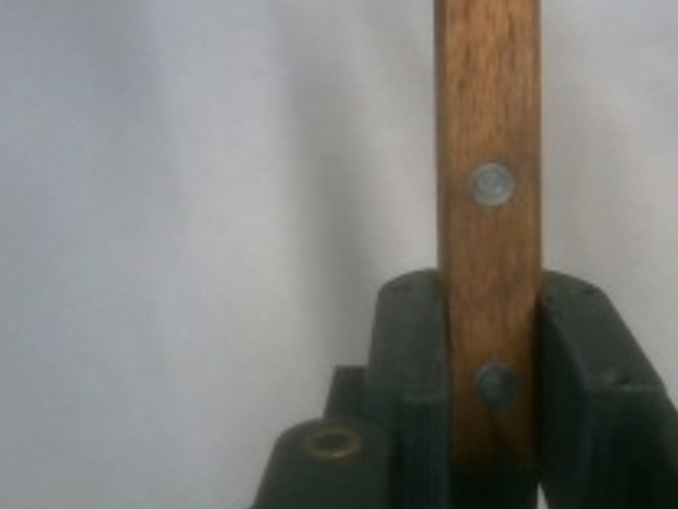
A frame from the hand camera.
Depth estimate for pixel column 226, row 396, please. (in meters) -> 0.143 m
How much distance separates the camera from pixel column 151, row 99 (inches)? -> 6.7 in
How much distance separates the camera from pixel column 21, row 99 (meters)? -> 0.169 m
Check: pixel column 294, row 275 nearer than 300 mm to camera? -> yes
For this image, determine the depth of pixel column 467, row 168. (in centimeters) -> 8.6 cm
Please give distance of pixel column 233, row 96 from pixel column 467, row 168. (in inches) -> 3.8 in
